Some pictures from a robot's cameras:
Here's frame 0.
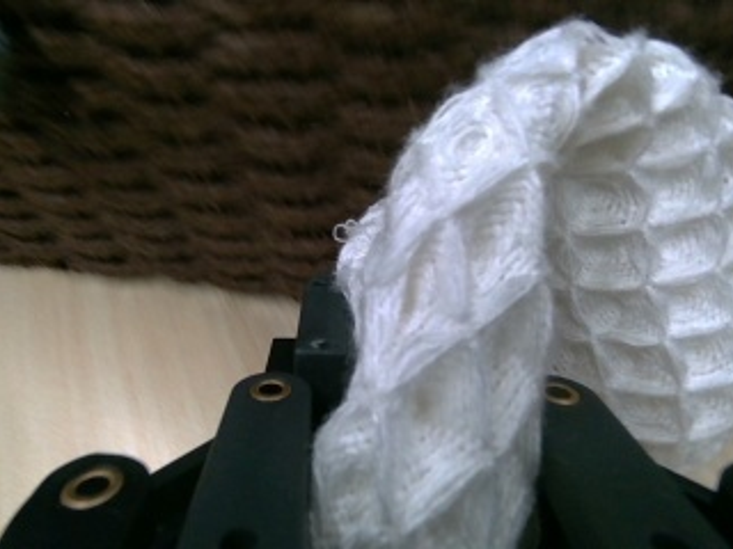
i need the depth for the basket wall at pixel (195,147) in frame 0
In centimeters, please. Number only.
11.9
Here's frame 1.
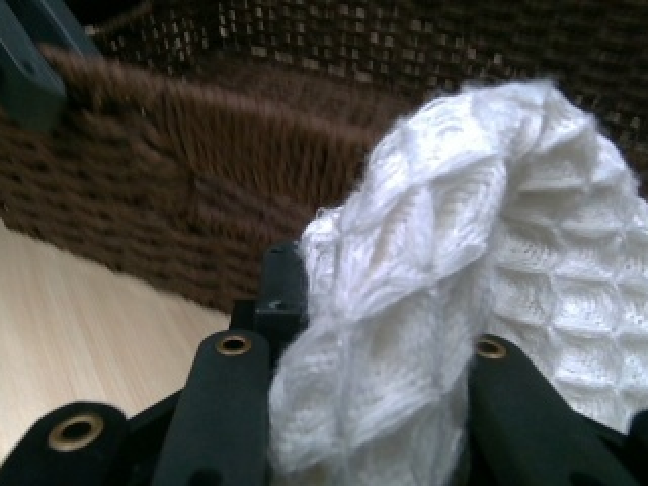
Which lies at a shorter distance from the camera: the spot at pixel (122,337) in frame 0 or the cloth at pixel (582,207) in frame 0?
cloth at pixel (582,207) in frame 0
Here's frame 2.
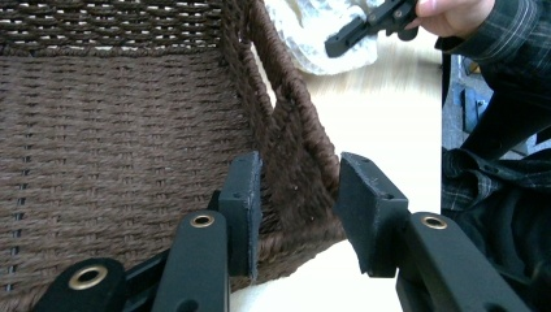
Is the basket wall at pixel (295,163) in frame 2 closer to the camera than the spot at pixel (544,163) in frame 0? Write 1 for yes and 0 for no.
0
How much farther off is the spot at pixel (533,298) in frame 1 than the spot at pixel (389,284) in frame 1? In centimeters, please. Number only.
3.1
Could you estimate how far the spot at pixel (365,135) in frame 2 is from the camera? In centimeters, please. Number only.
31.0
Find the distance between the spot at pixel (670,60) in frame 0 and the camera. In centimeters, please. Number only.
7.6
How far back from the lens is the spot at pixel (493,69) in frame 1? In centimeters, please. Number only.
33.6
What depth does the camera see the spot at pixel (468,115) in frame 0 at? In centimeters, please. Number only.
6.6
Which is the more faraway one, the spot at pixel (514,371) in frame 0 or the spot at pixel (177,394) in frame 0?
spot at pixel (177,394) in frame 0
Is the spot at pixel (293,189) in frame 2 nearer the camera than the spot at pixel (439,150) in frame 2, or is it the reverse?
spot at pixel (293,189) in frame 2
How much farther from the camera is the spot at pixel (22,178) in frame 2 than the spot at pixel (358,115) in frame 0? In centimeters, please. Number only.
11.1
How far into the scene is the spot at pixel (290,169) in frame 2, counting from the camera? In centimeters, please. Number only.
18.0
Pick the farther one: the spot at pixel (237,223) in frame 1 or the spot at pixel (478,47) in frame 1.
spot at pixel (478,47) in frame 1
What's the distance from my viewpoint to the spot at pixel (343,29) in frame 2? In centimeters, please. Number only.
26.4
